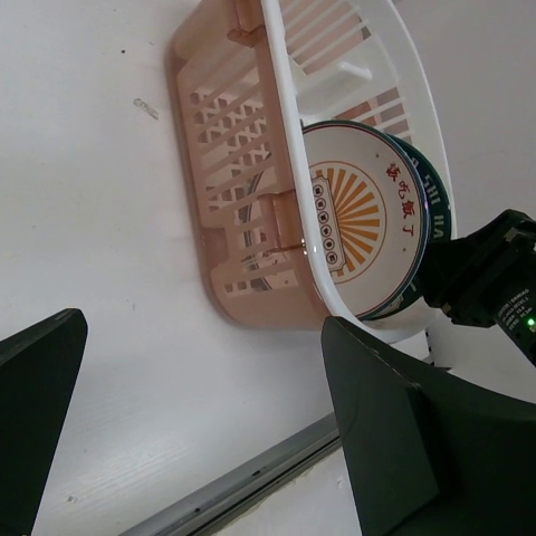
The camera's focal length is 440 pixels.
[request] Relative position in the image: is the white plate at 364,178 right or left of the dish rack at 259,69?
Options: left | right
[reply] right
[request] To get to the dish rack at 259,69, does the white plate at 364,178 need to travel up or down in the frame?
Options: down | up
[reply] up
